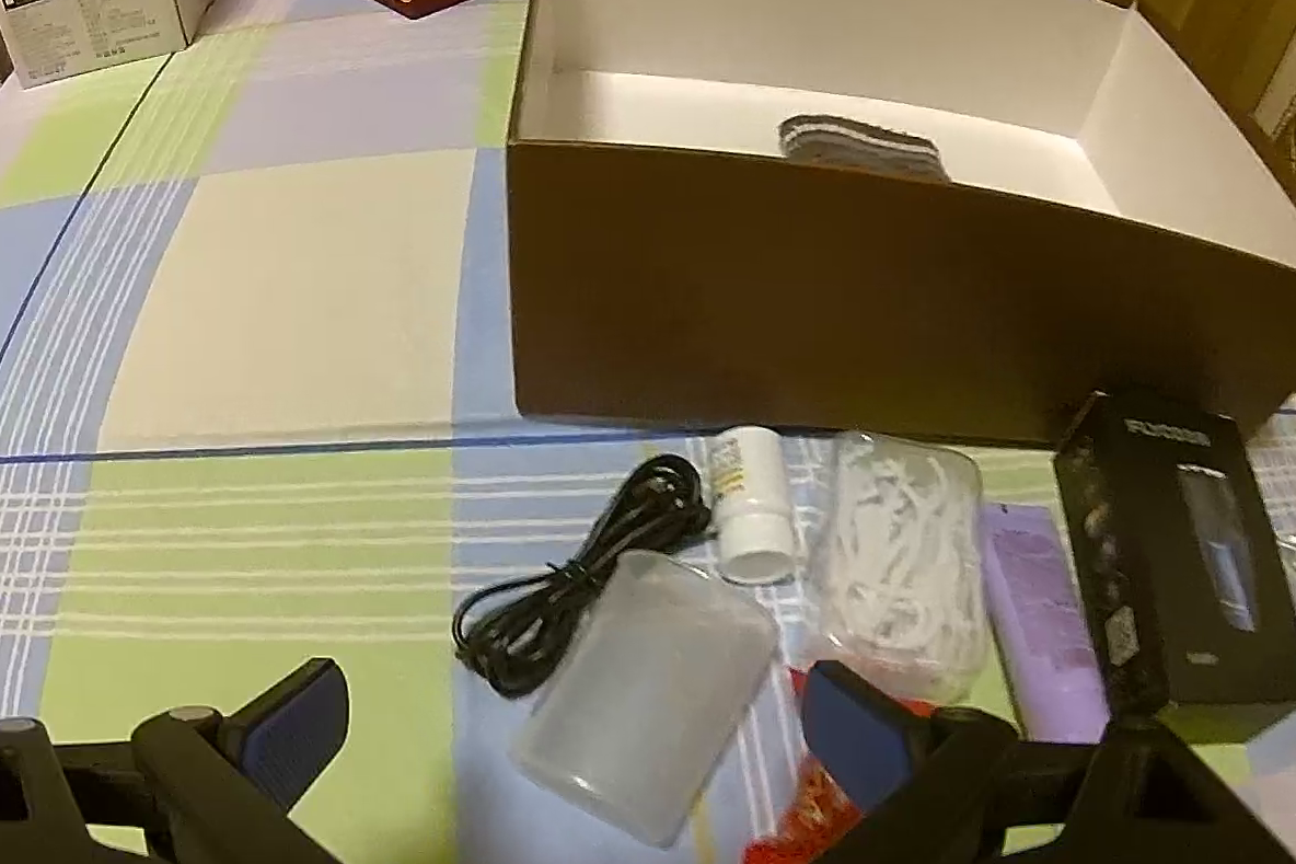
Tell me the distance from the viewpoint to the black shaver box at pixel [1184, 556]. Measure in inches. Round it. 9 inches.
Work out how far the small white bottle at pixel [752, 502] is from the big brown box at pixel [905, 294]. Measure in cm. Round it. 8 centimetres.
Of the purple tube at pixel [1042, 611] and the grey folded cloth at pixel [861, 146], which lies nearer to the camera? The purple tube.
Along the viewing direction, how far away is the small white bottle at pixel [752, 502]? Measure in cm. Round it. 26 centimetres.
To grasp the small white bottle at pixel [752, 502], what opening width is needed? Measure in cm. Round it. 3 centimetres.
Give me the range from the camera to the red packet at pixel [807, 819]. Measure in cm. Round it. 20 centimetres.
